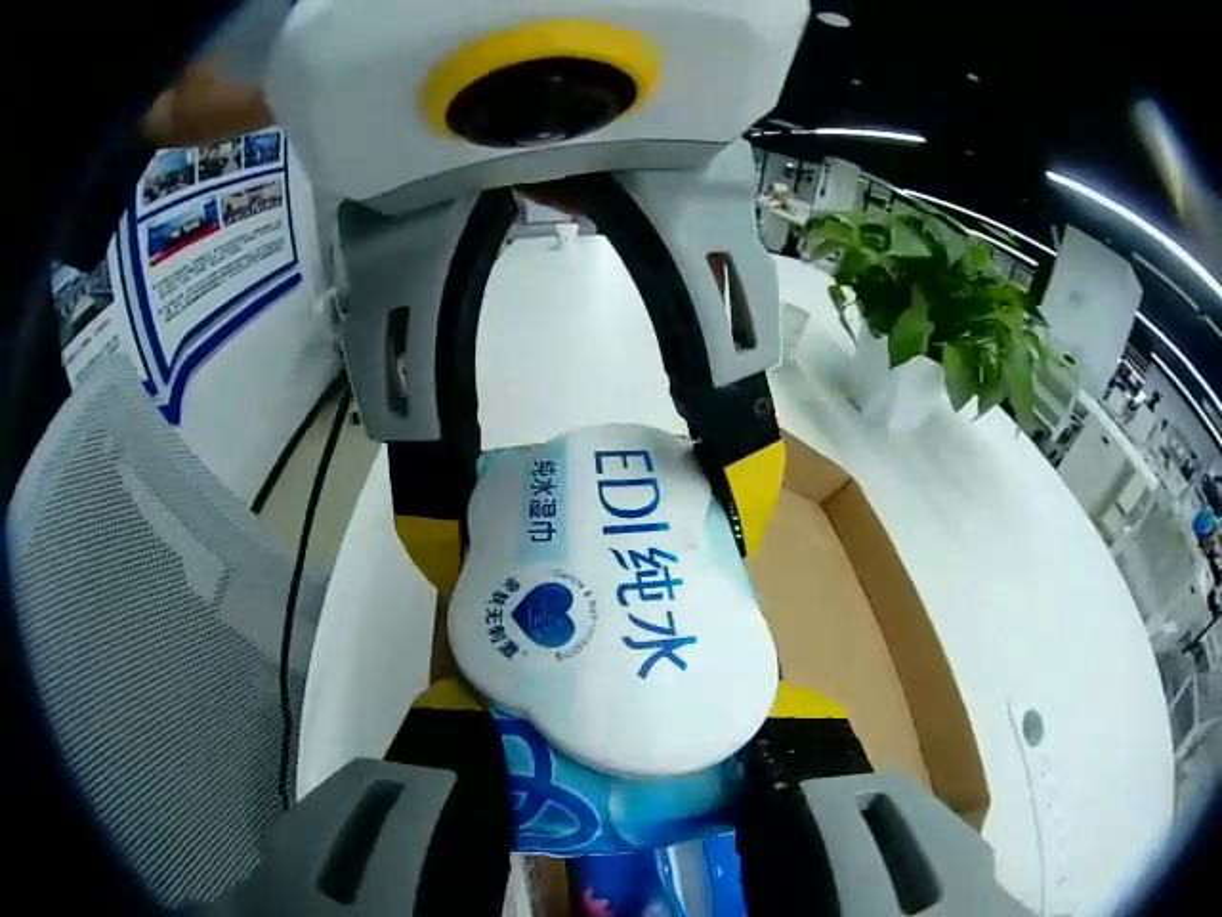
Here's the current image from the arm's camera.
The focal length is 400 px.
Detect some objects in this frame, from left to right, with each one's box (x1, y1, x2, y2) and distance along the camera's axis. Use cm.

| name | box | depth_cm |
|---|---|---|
| blue plastic package | [493, 711, 743, 856] | 6.2 |
| cardboard box | [748, 436, 989, 829] | 24.9 |

